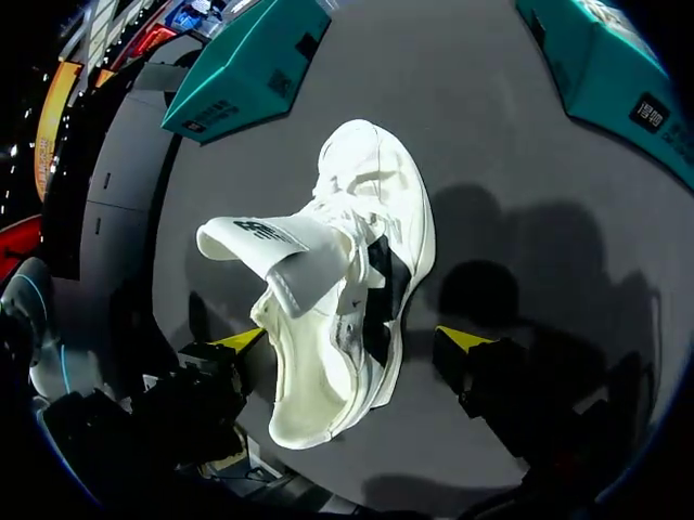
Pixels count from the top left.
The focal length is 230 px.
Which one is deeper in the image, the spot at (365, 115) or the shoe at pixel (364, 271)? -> the spot at (365, 115)
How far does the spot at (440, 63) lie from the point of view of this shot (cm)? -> 20.9 centimeters
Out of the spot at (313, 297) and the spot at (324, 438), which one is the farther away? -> the spot at (324, 438)
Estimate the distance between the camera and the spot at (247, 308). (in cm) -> 32.1 centimeters
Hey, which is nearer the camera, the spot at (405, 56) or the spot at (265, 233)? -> the spot at (265, 233)
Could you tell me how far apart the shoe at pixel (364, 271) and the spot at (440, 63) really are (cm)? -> 28.5 centimeters
